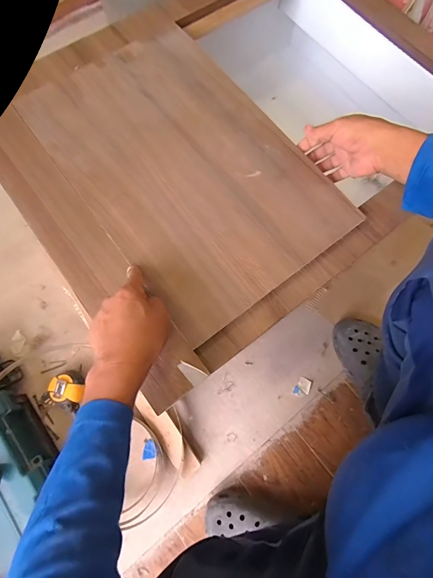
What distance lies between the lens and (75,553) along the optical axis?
21.7 centimetres

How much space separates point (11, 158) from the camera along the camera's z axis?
1.629 ft

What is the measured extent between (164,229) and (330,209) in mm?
258

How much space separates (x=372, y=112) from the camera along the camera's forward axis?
0.74m

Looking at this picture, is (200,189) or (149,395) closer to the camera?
(149,395)

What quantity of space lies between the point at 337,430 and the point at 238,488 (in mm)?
230

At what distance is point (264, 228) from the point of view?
473 mm

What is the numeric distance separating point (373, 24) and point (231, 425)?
2.800 ft

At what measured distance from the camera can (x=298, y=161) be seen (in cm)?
50.4

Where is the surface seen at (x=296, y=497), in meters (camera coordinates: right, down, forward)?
(0.157, 0.409, 0.608)

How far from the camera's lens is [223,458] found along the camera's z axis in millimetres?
611

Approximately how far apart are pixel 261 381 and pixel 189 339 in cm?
29.6

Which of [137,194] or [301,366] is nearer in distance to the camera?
[137,194]

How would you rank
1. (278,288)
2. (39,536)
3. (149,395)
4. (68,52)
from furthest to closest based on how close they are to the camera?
(68,52)
(278,288)
(149,395)
(39,536)

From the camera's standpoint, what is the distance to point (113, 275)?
0.45m

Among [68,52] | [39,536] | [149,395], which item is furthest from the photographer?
[68,52]

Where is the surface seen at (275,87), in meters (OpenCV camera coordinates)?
(0.157, -0.540, 0.832)

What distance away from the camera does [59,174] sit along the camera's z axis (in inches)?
19.37

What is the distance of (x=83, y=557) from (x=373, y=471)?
258mm

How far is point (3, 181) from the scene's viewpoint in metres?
0.49

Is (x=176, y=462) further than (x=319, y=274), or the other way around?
(x=176, y=462)

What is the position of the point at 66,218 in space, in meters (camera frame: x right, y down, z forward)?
(-0.227, -0.107, 0.471)

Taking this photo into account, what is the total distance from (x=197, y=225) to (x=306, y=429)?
1.553ft
